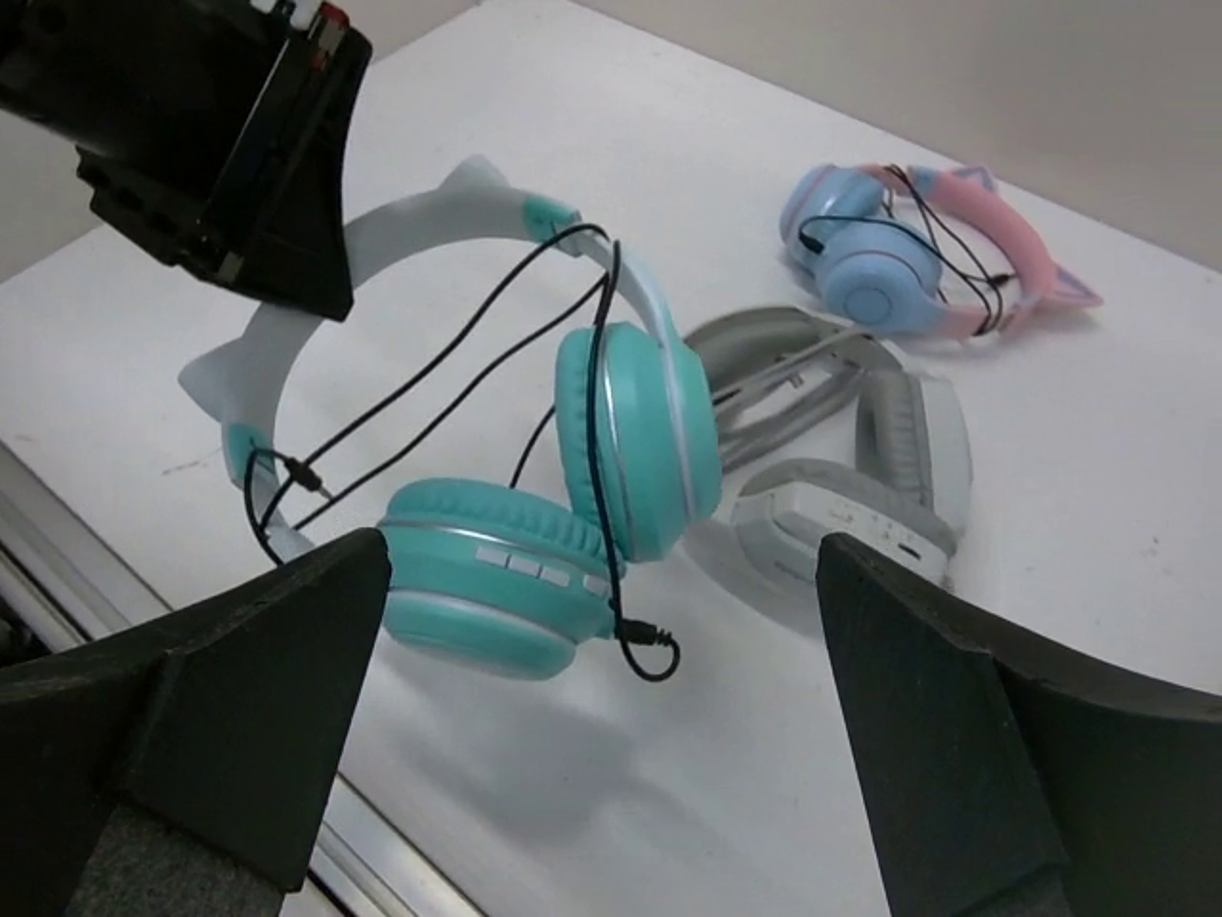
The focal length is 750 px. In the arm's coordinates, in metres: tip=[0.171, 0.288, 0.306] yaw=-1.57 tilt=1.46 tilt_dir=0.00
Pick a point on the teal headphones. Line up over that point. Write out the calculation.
Teal headphones: at (506, 574)
Spot straight below the gripper: (636, 801)
Gap right in the picture: about -0.036 m
Gap up in the picture: about 0.034 m
Picture right, in the arm's axes = (cos(yaw), sin(yaw)) = (cos(-1.57), sin(-1.57)) = (0.001, -1.000)
Picture up, in the arm's axes = (-sin(yaw), cos(yaw)) = (1.000, 0.001)
Move = gap right * picture right + gap up * picture up = -0.036 * (0.001, -1.000) + 0.034 * (1.000, 0.001) = (0.034, 0.036) m
New position = tip + move = (0.171, 0.288) + (0.034, 0.036) = (0.205, 0.324) m
Distance to move = sqrt(0.034^2 + 0.036^2) = 0.050 m
Lined up already (within 0.02 m)? 0.050 >= 0.02, so no
